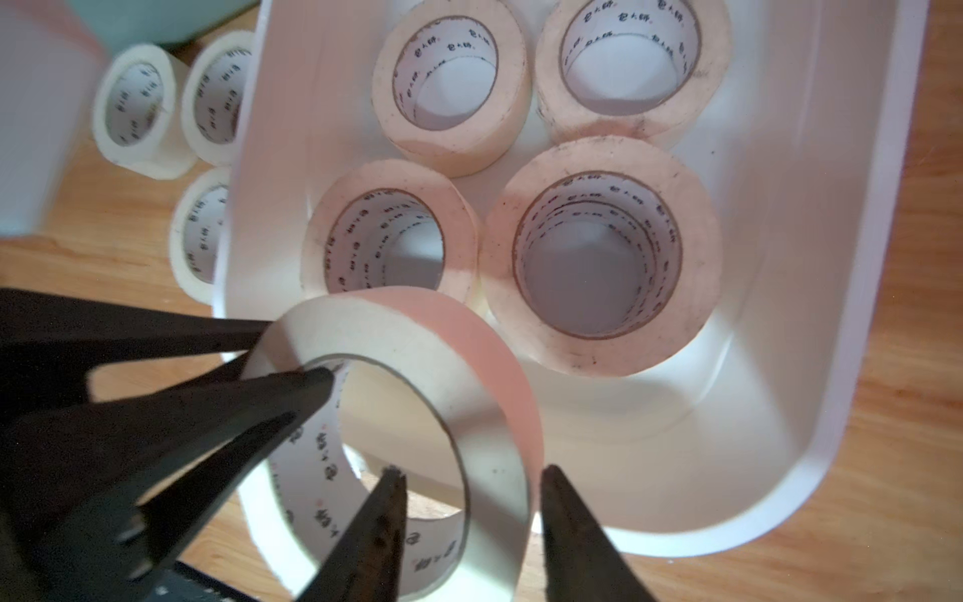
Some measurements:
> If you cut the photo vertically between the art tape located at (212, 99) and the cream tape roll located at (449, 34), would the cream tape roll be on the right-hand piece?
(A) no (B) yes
B
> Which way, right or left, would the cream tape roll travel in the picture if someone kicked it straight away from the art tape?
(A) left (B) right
B
